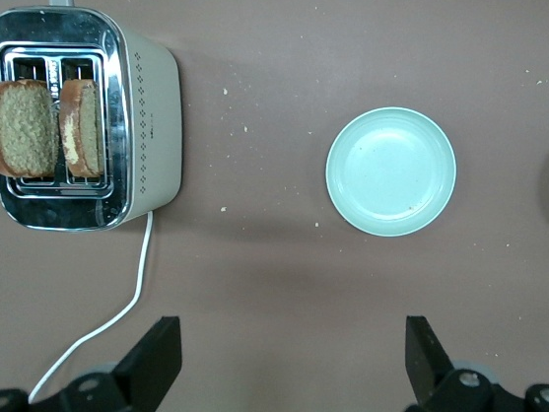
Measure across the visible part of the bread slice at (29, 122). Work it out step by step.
True size: about 10.4 cm
Edges: (29, 80), (29, 176)
Apparent size = 176 - 80 = 96 px
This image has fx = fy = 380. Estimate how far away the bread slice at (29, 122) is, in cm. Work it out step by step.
Distance = focal length * true size / apparent size = 380 * 10.4 / 96 = 41.2 cm
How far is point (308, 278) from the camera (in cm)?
62.6
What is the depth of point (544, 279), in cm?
62.5
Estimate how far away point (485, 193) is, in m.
0.608
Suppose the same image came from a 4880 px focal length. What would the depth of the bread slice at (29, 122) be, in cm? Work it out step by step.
Distance = focal length * true size / apparent size = 4880 * 10.4 / 96 = 528.7 cm
